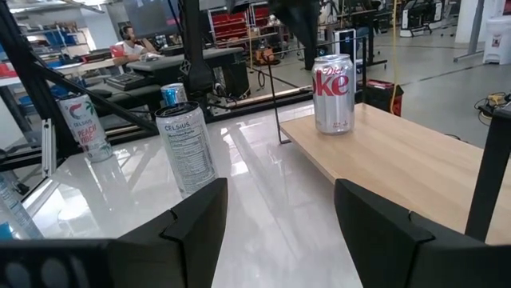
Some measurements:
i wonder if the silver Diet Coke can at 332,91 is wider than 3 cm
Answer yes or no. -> Yes
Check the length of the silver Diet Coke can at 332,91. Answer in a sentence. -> The maximum extent of the silver Diet Coke can at 332,91 is roughly 12.8 cm.
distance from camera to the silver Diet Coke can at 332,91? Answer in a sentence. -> The range from the camera to the silver Diet Coke can at 332,91 is 41.5 cm.
